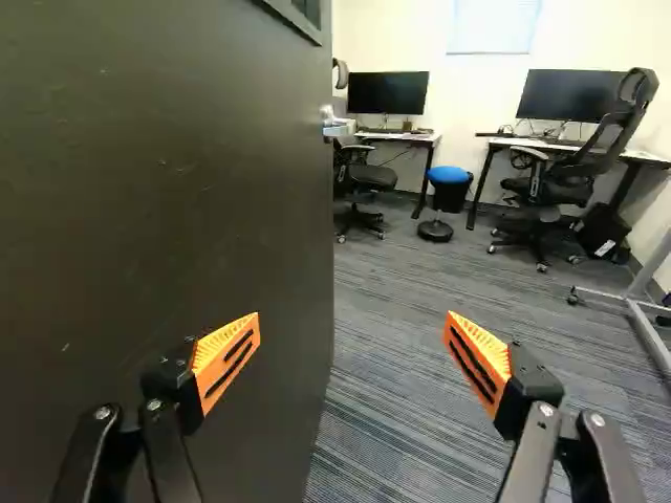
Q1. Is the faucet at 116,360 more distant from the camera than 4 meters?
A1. Not visible

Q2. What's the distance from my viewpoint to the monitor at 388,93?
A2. 2.46 meters

